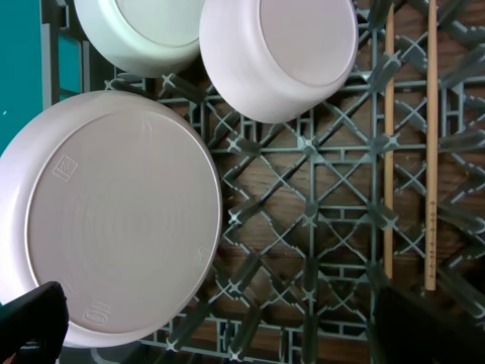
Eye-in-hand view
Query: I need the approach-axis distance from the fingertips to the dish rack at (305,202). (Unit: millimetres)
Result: 197 millimetres
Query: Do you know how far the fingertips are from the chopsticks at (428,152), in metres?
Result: 0.245 metres
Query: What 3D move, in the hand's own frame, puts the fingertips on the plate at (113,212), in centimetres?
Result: 7.1 centimetres left, 3.7 centimetres down, 11.5 centimetres forward
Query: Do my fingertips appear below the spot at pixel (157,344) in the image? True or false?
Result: false
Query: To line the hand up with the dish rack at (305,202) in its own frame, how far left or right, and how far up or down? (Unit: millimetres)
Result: 77 millimetres right, 73 millimetres down
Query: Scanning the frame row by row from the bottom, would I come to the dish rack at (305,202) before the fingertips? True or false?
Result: false
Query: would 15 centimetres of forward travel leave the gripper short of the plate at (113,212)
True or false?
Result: false
